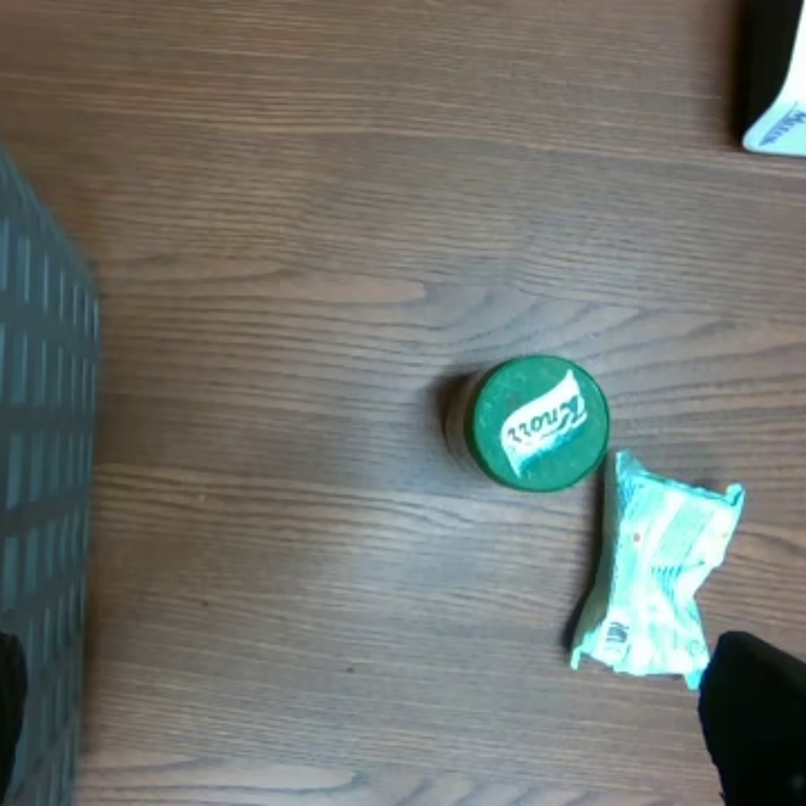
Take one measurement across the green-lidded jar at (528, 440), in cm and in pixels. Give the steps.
Physical size ≈ 6.2 cm
Edges: (528, 357), (528, 491)
Size in pixels = 491 − 357 = 134 px
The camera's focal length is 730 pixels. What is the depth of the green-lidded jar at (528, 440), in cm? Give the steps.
Distance from the camera = focal length × physical size ÷ size in pixels = 730 × 6.2 ÷ 134 = 33.8 cm
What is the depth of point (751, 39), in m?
0.43
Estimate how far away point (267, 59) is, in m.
0.43
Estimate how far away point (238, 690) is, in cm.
41.5
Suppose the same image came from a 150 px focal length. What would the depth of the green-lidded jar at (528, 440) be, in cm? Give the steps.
Distance from the camera = focal length × physical size ÷ size in pixels = 150 × 6.2 ÷ 134 = 6.9 cm
